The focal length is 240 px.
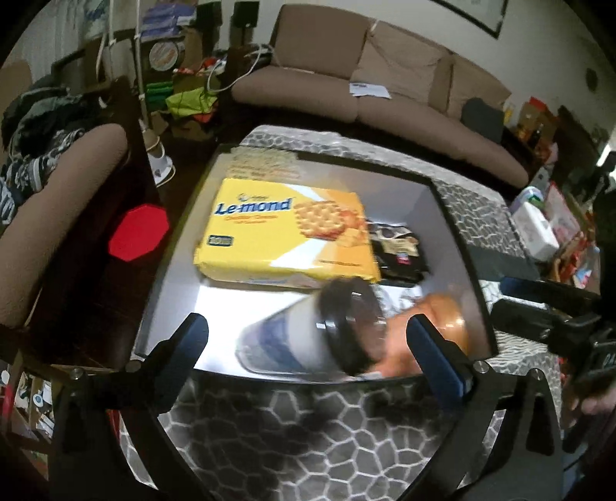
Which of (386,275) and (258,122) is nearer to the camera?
(386,275)

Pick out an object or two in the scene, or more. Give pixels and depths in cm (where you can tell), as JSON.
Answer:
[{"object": "grey honeycomb-pattern cloth", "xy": [308, 443], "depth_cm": 19.7}, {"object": "yellow Le-mond cracker pack", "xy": [285, 235], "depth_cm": 28.1}, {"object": "white container", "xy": [443, 216], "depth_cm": 29.9}, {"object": "dark packet", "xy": [400, 251], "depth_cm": 33.5}, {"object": "white-and-blue cup", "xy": [285, 339]}]

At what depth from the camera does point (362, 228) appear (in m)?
0.304

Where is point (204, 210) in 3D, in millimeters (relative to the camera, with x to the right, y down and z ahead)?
(-126, -47, 273)

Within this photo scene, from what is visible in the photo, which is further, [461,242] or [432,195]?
[432,195]

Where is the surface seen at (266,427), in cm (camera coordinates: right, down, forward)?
(-4.4, 19.4, 20.2)

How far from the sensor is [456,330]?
0.166m

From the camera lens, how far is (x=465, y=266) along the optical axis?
0.246 m

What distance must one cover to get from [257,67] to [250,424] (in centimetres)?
149.0

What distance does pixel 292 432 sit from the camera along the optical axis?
203mm

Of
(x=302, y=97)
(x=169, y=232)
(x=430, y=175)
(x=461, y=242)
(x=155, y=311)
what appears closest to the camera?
(x=155, y=311)

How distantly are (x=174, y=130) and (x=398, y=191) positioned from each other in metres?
1.388

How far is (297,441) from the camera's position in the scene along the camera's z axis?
0.197 m

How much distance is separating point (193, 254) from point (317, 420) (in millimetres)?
237

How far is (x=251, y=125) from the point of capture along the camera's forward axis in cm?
105.9

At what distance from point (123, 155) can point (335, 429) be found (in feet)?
2.959

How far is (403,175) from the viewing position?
1.098 ft

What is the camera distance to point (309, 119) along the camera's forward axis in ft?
3.283
